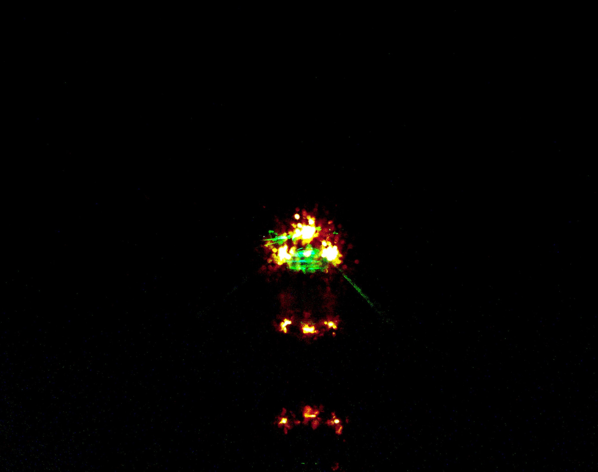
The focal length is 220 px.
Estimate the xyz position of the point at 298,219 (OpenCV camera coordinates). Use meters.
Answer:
(-0.15, -0.49, 7.37)

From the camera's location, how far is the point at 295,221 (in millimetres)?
7389

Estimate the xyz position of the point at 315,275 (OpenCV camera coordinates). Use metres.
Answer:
(0.41, 1.33, 7.37)

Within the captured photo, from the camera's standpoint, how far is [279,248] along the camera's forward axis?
742 cm

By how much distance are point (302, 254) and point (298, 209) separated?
1.48m

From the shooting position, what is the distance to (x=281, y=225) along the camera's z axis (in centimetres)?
739

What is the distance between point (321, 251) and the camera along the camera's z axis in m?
7.35

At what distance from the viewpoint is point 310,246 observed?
735 cm

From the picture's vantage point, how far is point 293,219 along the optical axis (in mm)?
7414

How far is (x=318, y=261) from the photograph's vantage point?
729 centimetres

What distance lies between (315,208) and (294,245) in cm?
139

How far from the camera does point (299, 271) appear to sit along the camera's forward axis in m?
7.35

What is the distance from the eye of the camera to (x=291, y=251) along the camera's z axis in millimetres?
7353

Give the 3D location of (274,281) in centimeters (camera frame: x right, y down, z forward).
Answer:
(-97, 153, 751)
